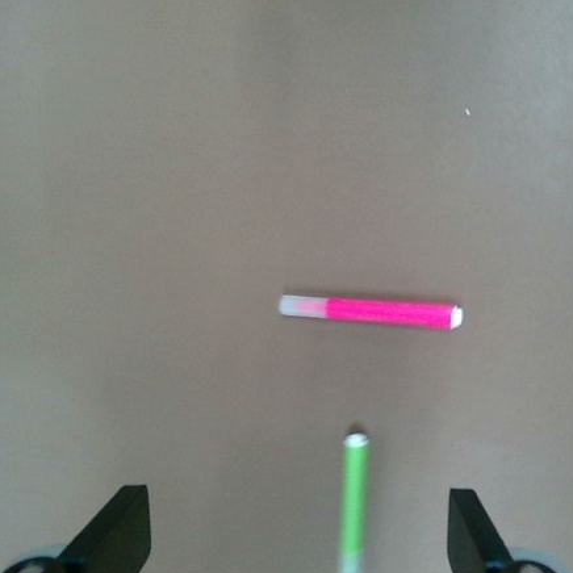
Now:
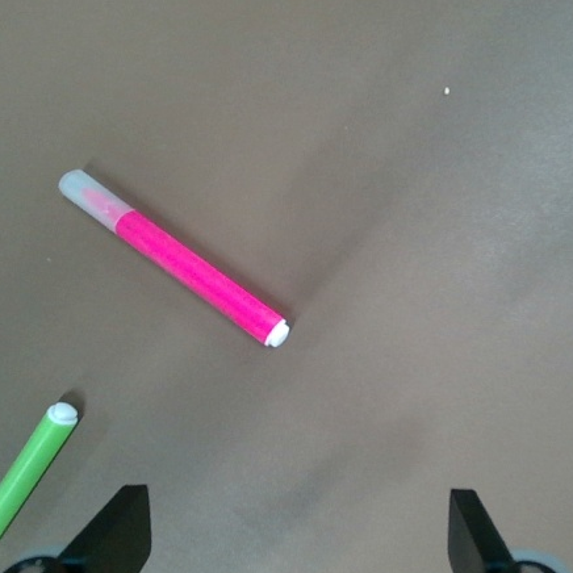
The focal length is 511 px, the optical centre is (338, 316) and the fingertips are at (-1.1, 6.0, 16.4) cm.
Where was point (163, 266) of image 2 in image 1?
[364, 319]
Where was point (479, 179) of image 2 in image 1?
[521, 149]
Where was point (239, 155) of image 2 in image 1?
[368, 229]
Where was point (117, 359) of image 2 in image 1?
[368, 390]
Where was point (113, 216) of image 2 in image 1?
[320, 309]
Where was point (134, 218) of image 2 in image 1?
[333, 303]
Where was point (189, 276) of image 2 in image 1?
[384, 316]
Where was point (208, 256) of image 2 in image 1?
[386, 298]
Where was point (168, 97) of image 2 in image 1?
[308, 223]
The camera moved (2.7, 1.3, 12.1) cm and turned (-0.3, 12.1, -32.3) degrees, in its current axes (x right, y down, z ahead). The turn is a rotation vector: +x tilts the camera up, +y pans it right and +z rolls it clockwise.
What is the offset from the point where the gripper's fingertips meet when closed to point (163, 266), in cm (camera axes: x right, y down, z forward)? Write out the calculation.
Match in image 1: (364, 319)
Lens distortion: small
Without the rotation = (364, 319) rotated by (0.3, -12.1, 32.3) degrees = (256, 300)
Shift in x = 256 - 163 = 93 px
Pixels from centre = 256 - 338 = -82 px
Depth = (focal length × move right - pixels from centre × move ahead) / shift = (511 × 2.7 - (-82) × 12.1) / 93 = (1379.7 - (-992.2)) / 93 = 2371.9 / 93 = 25.5 cm
Right of the camera = (x - centre x) × depth / focal length = (163 - 338) × 25.5 / 511 = -8.7 cm
Down from the camera = (y - centre y) × depth / focal length = (266 - 316) × 25.5 / 511 = -2.5 cm
From the fingertips = (right, down, depth) - fingertips = (-8.7, -2.5, 25.5) - (-1.1, 6.0, 16.4) = (-7.6, -8.5, 9.1) cm
Would the fingertips close on that exact spot? no
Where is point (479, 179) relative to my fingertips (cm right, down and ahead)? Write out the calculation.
Match in image 1: (521, 149)
Lens distortion: small
Without the rotation = (521, 149) rotated by (0.3, -12.1, 32.3) degrees = (468, 244)
Shift in y = 244 - 179 = 65 px
Pixels from centre = 244 - 316 = -72 px
Depth = (focal length × move down - pixels from centre × move ahead) / shift = (511 × 1.3 - (-72) × 12.1) / 65 = (664.3 - (-871.2)) / 65 = 1535.5 / 65 = 23.6 cm
Right of the camera = (x - centre x) × depth / focal length = (479 - 338) × 23.6 / 511 = 6.5 cm
Down from the camera = (y - centre y) × depth / focal length = (179 - 316) × 23.6 / 511 = -6.3 cm
From the fingertips = (right, down, depth) - fingertips = (6.5, -6.3, 23.6) - (-1.1, 6.0, 16.4) = (7.6, -12.3, 7.2) cm
Would the fingertips close on that exact spot? no
